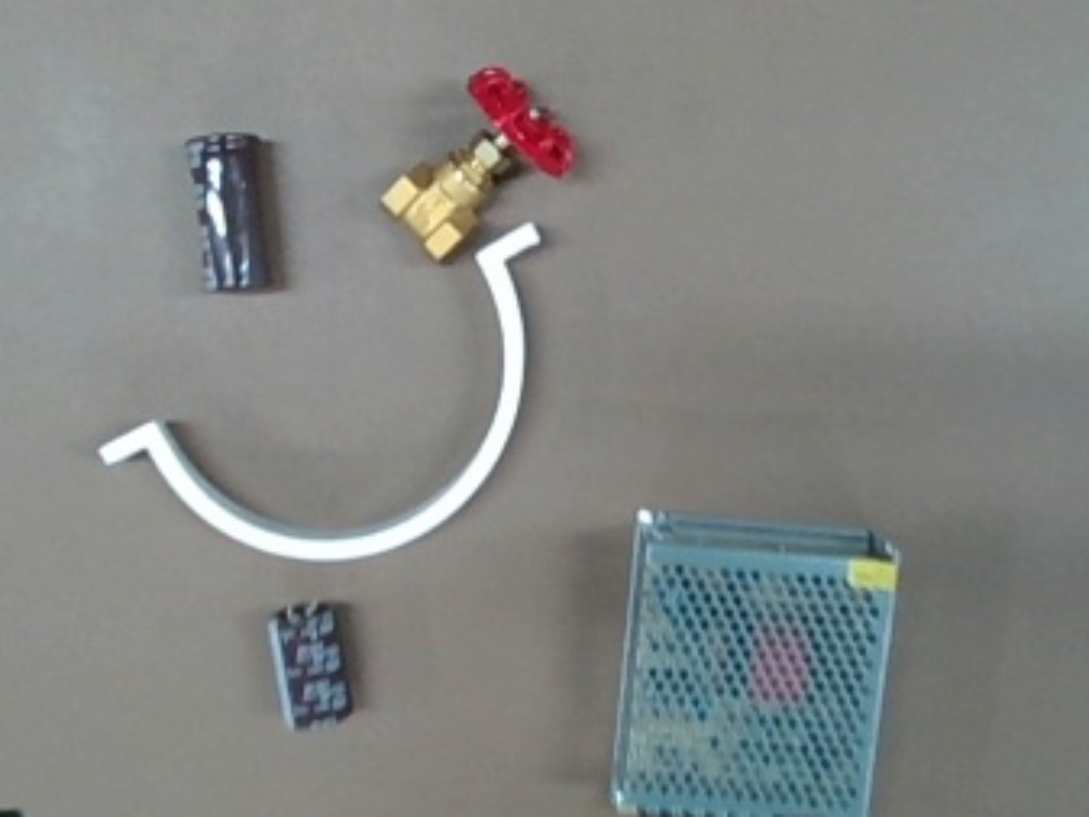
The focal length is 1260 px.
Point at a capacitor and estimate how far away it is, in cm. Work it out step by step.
Position in the image: (227, 214)
Edge pixels: (221, 133), (236, 290)
Span in pixels = sqrt((236 - 221)^2 + (290 - 133)^2) = 158 px
Physical span: about 6.3 cm
Distance = focal length * physical span / span in pixels = 1260 * 6.3 / 158 = 50.2 cm
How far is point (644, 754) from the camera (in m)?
0.508
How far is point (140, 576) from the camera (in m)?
0.539
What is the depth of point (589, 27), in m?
0.508
